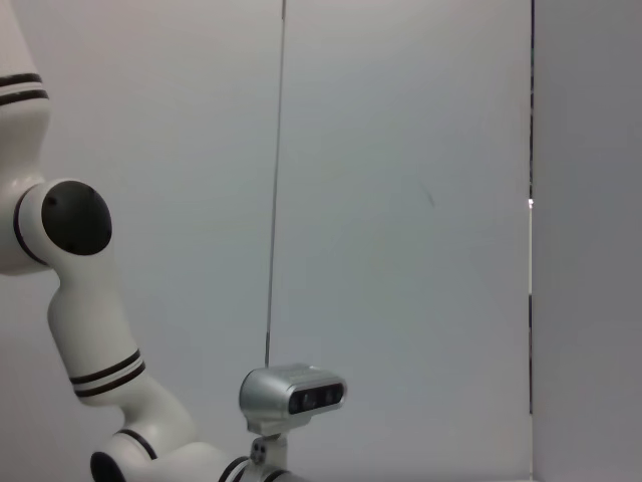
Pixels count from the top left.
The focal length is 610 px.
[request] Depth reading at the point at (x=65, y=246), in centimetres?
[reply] Roughly 48.3 cm from the viewpoint.
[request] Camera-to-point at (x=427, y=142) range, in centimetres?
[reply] I'd say 98.0 cm.
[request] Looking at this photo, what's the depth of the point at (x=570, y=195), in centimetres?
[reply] It's roughly 91.8 cm from the lens.
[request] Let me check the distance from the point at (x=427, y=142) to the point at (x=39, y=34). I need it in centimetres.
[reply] 58.8 cm or so.
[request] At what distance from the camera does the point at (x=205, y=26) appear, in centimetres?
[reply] It's 90.0 cm away.
